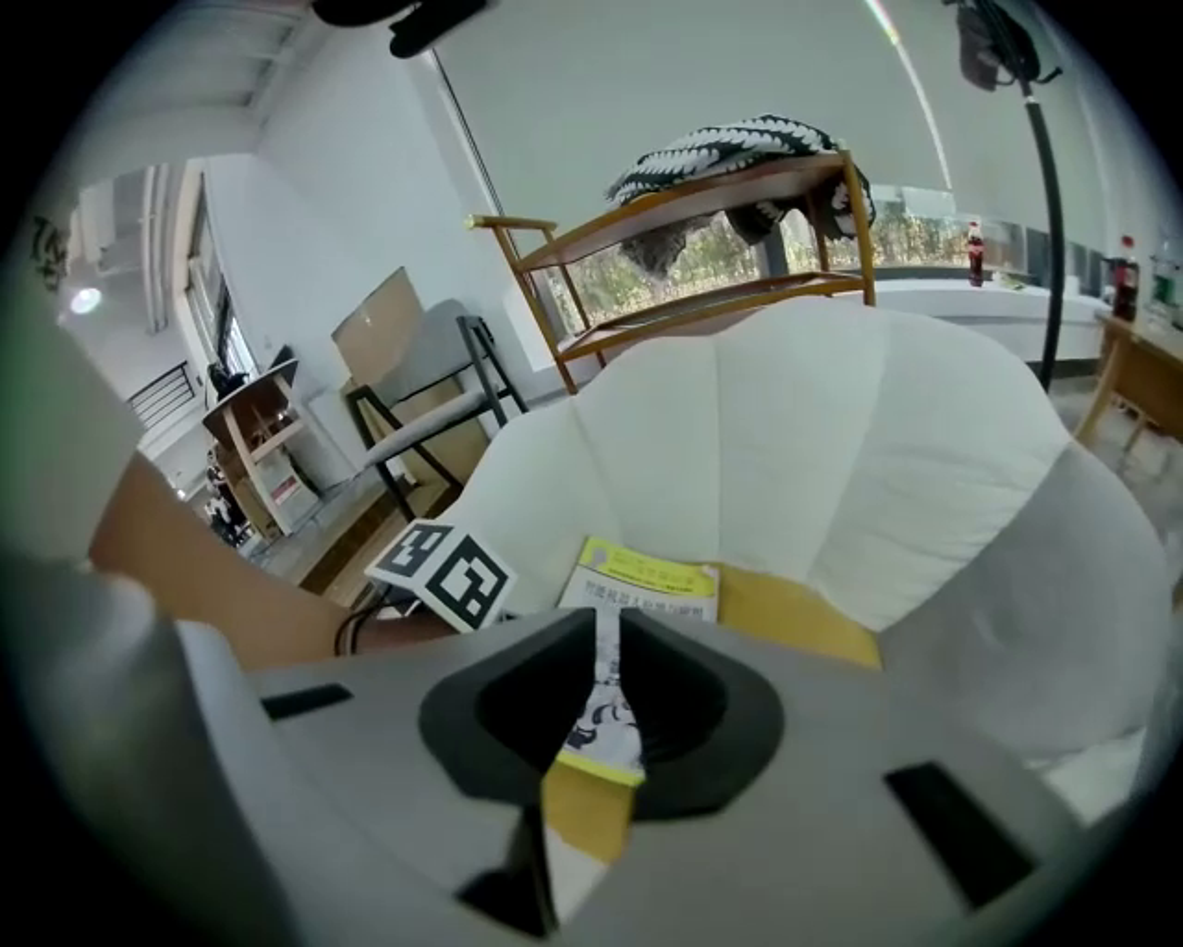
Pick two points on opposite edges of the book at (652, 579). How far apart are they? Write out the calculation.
Real span ≈ 19.0 cm
Edges: (571, 571), (718, 587)
Span in pixels = sqrt((718 - 571)^2 + (587 - 571)^2) = 148 px
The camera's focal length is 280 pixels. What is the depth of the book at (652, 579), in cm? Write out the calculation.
Depth = focal length * real span / span in pixels = 280 * 19.0 / 148 = 35.9 cm
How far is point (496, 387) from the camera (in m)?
0.809
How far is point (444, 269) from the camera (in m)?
0.784
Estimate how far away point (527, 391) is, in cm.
101.4
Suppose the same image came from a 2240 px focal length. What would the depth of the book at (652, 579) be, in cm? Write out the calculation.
Depth = focal length * real span / span in pixels = 2240 * 19.0 / 148 = 287.6 cm
